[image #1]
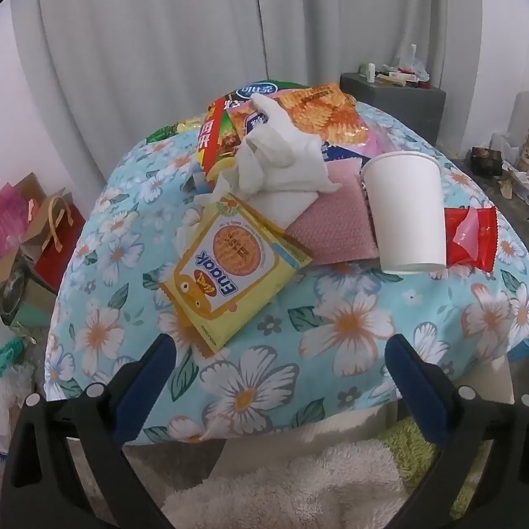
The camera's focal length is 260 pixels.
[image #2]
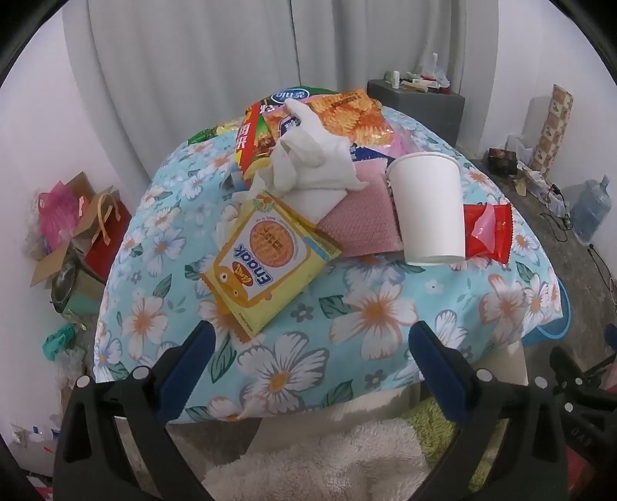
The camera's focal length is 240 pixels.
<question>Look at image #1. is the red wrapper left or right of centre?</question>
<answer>Right.</answer>
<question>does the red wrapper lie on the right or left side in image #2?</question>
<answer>Right.</answer>
